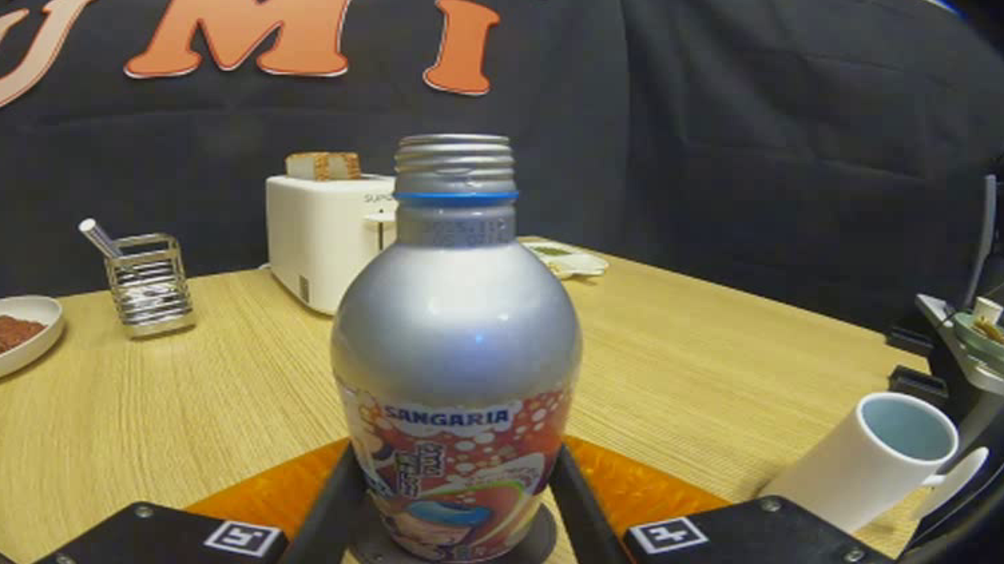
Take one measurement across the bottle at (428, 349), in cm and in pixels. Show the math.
Real size ~ 5.9 cm
Opposite edges: (332, 349), (580, 349)
Size in the image = 580 - 332 = 248 px
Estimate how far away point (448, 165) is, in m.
0.091
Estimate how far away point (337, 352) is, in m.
0.103
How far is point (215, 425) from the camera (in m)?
0.241
